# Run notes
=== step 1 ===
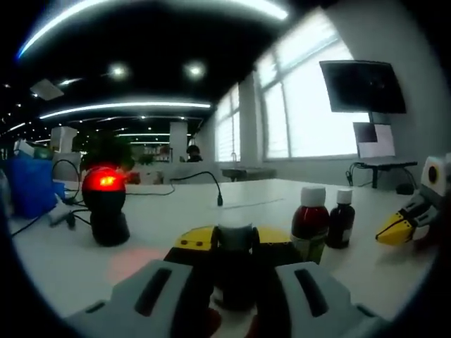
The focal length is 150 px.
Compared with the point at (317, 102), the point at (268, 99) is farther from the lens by seventy-seven centimetres.
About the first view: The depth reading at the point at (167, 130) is four hundred sixty-nine centimetres.
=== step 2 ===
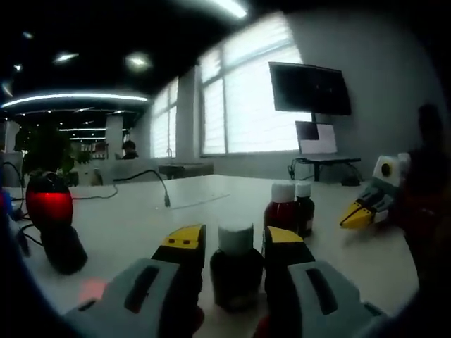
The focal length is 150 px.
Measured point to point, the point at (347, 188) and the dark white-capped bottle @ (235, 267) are sixty-five centimetres apart.
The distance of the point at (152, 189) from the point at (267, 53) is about one hundred seventy-six centimetres.
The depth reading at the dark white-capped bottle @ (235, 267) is nine centimetres.
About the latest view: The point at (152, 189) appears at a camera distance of sixty-six centimetres.
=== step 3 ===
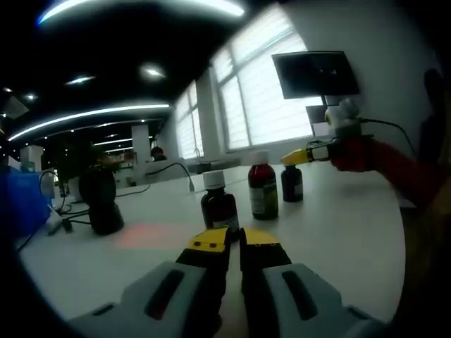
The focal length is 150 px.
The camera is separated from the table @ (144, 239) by nineteen centimetres.
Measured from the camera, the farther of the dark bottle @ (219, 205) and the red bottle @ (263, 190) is the red bottle.
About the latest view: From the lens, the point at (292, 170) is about twenty-nine centimetres away.
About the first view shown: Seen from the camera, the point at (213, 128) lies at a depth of four hundred fifty-two centimetres.
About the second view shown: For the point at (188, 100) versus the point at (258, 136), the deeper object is the point at (188, 100).
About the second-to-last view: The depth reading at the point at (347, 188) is fifty centimetres.
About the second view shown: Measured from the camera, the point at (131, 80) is two hundred forty-six centimetres away.
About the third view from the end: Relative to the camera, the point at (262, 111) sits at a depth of two hundred twenty centimetres.
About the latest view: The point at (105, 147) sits three hundred seventy-seven centimetres from the camera.
